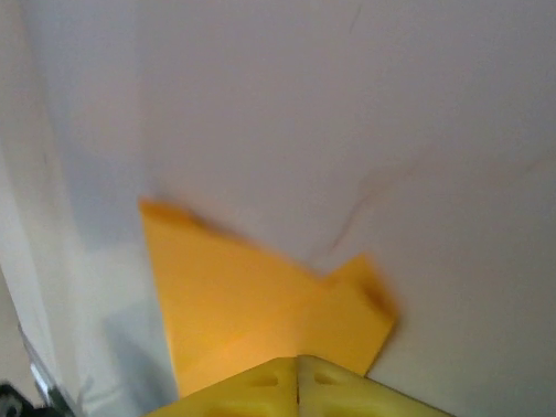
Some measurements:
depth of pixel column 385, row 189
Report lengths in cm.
Roughly 6 cm
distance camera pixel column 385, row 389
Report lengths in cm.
Roughly 7 cm
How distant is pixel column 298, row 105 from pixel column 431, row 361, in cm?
Roughly 5 cm
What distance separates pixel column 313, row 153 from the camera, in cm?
Roughly 7 cm
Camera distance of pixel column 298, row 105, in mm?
Roughly 74 mm
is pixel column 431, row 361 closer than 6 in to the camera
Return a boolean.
True
